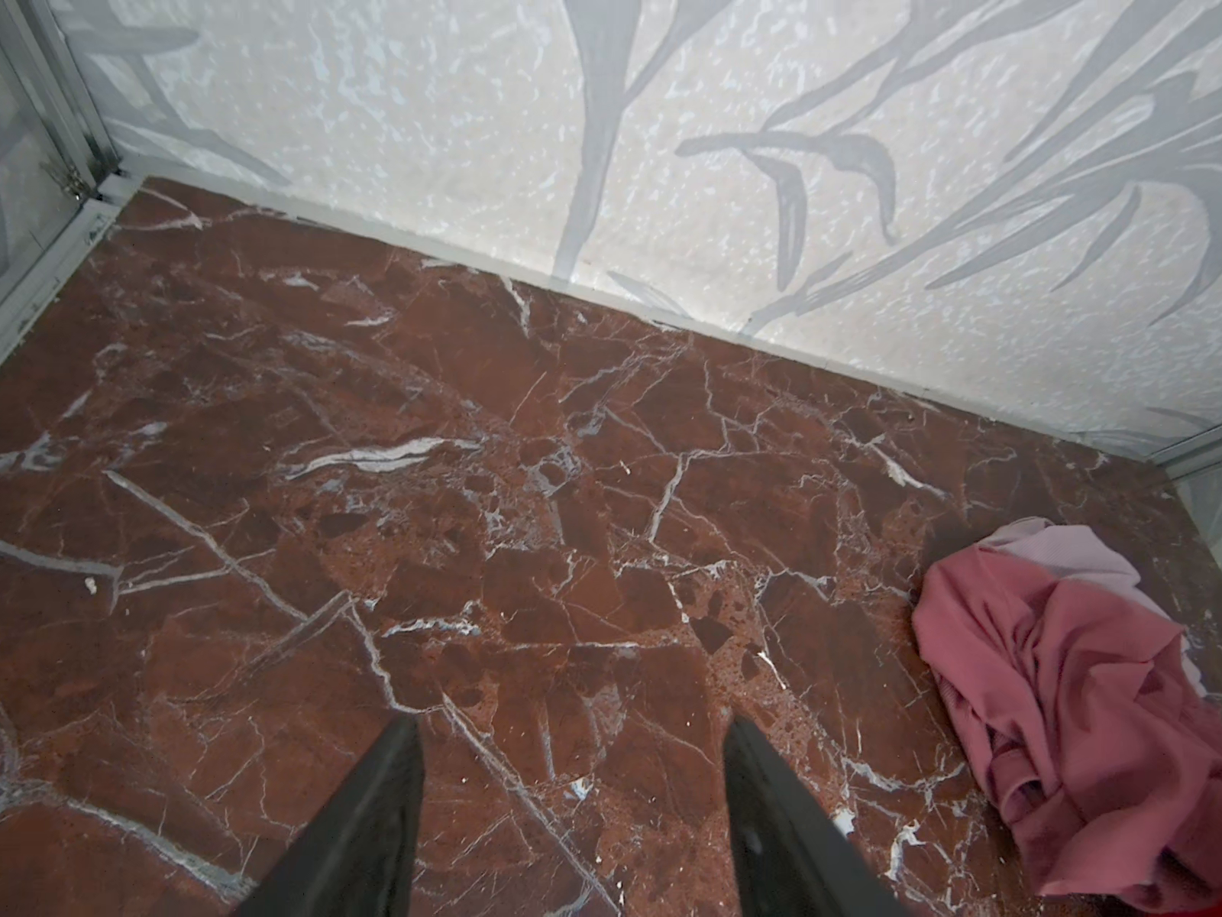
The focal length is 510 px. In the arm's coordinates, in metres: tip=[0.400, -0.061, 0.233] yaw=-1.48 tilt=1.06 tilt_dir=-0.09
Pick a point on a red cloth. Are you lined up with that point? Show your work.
Red cloth: at (1110, 762)
Where the gripper would land if lowered vertically: (451, 788)
Gap right in the image ~ 0.391 m
Gap up in the image ~ 0.009 m
Image right, in the arm's axes = (cos(yaw), sin(yaw)) = (cos(-1.48), sin(-1.48)) = (0.091, -0.996)
Image up, in the arm's axes = (-sin(yaw), cos(yaw)) = (0.996, 0.091)
Move = gap right * image right + gap up * image up = 0.391 * (0.091, -0.996) + 0.009 * (0.996, 0.091) = (0.045, -0.389) m
Target = tip + move = (0.400, -0.061) + (0.045, -0.389) = (0.445, -0.450) m
Length of the move = sqrt(0.045**2 + (-0.389)**2) = 0.392 m
Lined up (within 0.02 m)? 0.392 >= 0.02, so no
